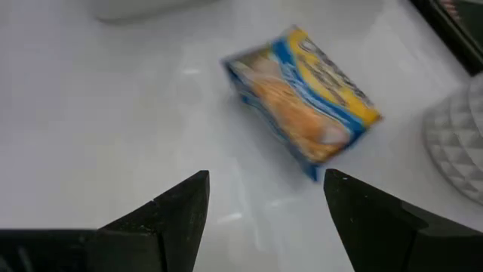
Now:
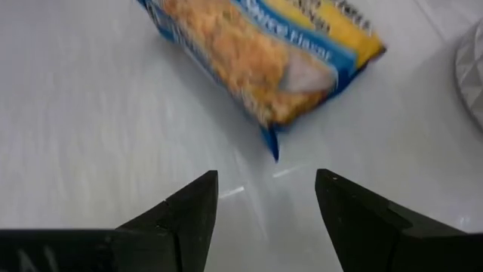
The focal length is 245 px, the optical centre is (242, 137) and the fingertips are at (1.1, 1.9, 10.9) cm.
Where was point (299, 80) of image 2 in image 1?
[330, 136]
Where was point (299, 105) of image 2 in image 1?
[331, 152]
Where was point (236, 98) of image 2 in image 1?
[293, 145]
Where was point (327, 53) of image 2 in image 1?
[346, 120]
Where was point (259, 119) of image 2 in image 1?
[308, 159]
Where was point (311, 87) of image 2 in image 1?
[336, 141]
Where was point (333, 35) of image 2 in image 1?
[350, 110]
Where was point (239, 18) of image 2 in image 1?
[294, 96]
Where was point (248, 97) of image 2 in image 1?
[302, 146]
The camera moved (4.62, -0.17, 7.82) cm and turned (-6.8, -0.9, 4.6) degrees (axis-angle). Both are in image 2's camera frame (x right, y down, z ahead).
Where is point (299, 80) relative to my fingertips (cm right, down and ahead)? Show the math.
In image 1: (330, 136)
Lens distortion: small
Corrected for the turn = (330, 136) rotated by (6.8, 0.9, -4.6) degrees = (334, 99)
Parallax in x = 334 - 299 = 35 px
Pixels from centre = 334 - 242 = 92 px
Depth = (focal length * move right - pixels from centre * move ahead) / parallax = (245 * 4.62 - 92 * 7.82) / 35 = (1131.9 - 719.44) / 35 = 412.46 / 35 = 11.8 cm
Right of the camera = (x - centre x) * depth / focal length = (299 - 242) * 11.8 / 245 = 2.7 cm
Down from the camera = (y - centre y) * depth / focal length = (80 - 137) * 11.8 / 245 = -2.7 cm
From the fingertips = (right, down, depth) - fingertips = (2.7, -2.7, 11.8) - (1.1, 1.9, 10.9) = (1.6, -4.6, 0.9) cm
If I closed now, would that point be between the fingertips? no
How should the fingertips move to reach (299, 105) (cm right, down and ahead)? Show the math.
In image 1: (331, 152)
Lens distortion: small
Corrected for the turn = (331, 152) rotated by (6.8, 0.9, -4.6) degrees = (335, 116)
Parallax in x = 335 - 299 = 36 px
Pixels from centre = 335 - 242 = 93 px
Depth = (focal length * move right - pixels from centre * move ahead) / parallax = (245 * 4.62 - 93 * 7.82) / 36 = (1131.9 - 727.26) / 36 = 404.64 / 36 = 11.2 cm
Right of the camera = (x - centre x) * depth / focal length = (299 - 242) * 11.2 / 245 = 2.6 cm
Down from the camera = (y - centre y) * depth / focal length = (105 - 137) * 11.2 / 245 = -1.5 cm
From the fingertips = (right, down, depth) - fingertips = (2.6, -1.5, 11.2) - (1.1, 1.9, 10.9) = (1.5, -3.4, 0.3) cm
If I closed now, would that point be between the fingertips? no
